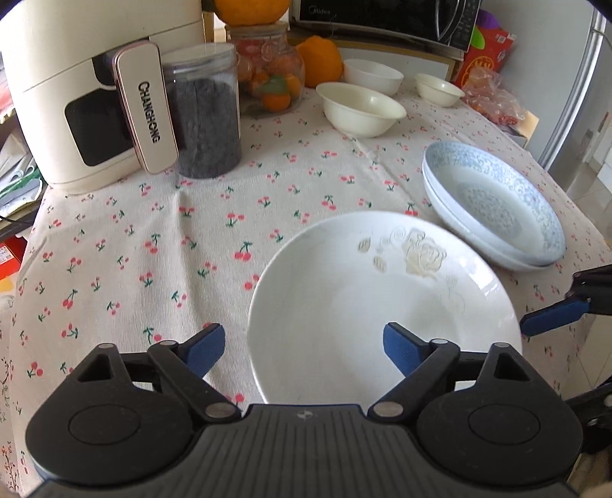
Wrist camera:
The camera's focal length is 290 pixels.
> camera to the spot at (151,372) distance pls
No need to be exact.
About 82 mm.
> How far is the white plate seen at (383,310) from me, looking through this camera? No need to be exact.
Estimated at 192 mm.
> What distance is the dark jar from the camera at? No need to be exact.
216 mm.
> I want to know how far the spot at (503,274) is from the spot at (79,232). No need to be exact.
I'd say 408 mm.
